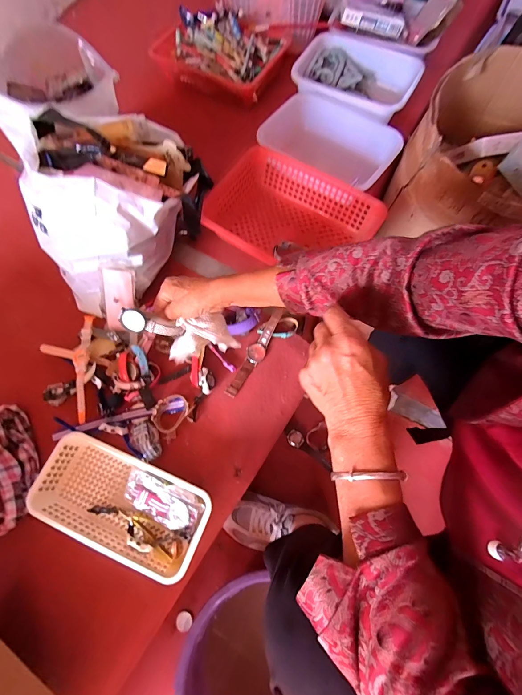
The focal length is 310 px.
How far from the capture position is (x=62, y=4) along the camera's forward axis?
1.093 metres

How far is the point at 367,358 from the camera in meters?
0.265

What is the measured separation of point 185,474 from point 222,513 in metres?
0.103

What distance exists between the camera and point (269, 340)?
61.1 centimetres

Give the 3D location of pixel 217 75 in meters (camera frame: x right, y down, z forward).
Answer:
(-0.112, -0.692, 0.795)

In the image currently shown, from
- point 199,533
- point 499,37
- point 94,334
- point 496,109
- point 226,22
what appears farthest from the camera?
point 499,37

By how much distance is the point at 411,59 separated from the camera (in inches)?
31.32

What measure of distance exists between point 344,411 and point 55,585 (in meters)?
0.604

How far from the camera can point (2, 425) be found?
1.783 feet

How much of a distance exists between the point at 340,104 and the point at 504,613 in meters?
0.923

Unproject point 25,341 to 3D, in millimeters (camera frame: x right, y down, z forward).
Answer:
(-486, -12, 645)

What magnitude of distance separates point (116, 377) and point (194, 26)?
961 millimetres

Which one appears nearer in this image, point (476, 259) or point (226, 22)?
point (476, 259)

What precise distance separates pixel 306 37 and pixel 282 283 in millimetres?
924

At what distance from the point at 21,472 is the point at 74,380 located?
16.8 centimetres

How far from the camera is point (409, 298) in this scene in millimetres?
289

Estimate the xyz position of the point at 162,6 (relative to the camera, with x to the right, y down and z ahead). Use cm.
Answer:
(-39.8, -138.0, 126.5)

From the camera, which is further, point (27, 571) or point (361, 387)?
point (27, 571)

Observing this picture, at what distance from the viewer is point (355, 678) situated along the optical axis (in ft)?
0.684

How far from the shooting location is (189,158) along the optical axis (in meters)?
0.563

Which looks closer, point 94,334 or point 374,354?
point 374,354

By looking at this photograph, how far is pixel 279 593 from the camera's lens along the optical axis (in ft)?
0.883

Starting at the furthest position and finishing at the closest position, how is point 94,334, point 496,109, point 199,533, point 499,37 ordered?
point 499,37, point 496,109, point 94,334, point 199,533
